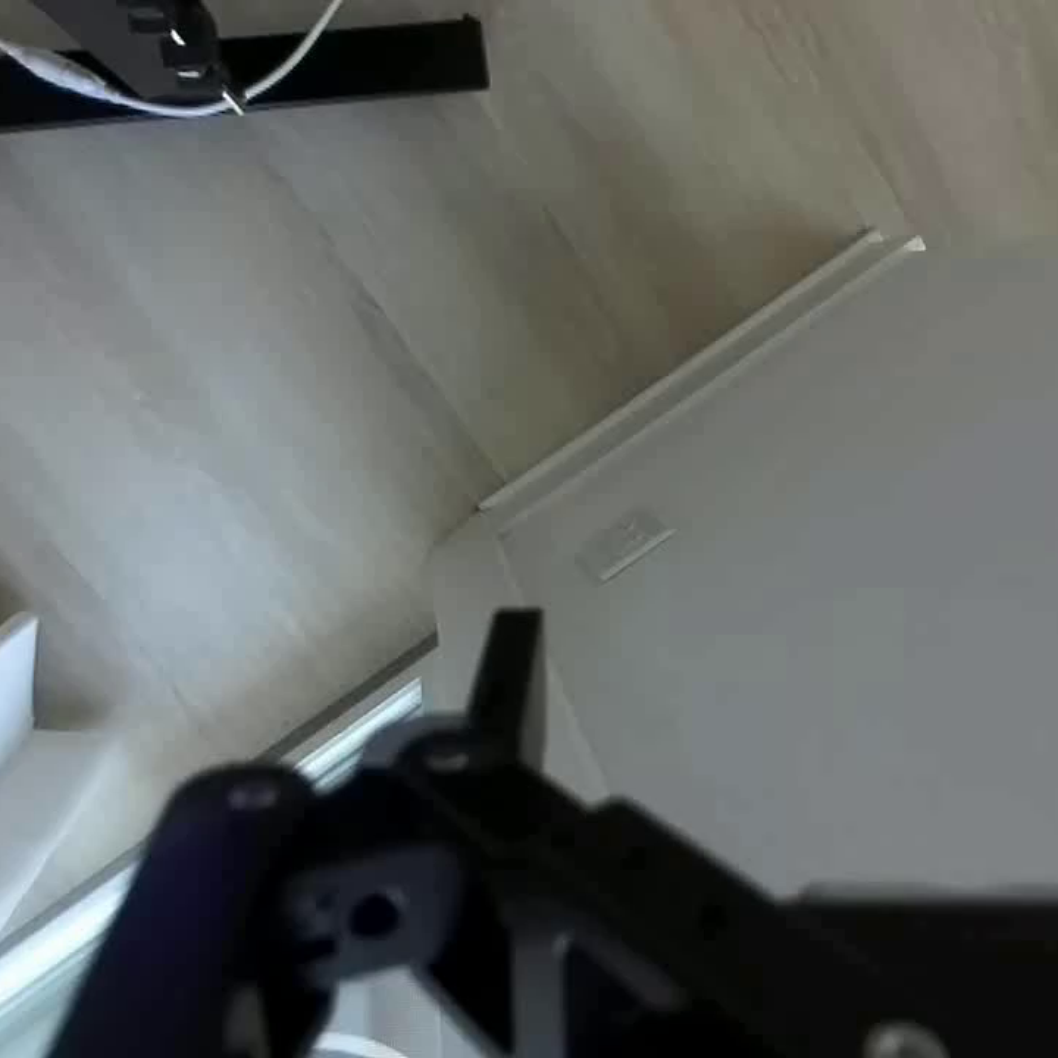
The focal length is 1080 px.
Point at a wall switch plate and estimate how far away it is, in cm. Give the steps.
Location: (638, 534)
Edges: (585, 571), (658, 518)
Apparent size = sqrt((658 - 585)**2 + (571 - 518)**2) = 90 px
Real size ~ 8.0 cm
Depth = focal length * real size / apparent size = 1080 * 8.0 / 90 = 96.0 cm
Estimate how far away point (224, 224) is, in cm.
124.2
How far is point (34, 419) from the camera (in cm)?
123.5
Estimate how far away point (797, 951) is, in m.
0.079
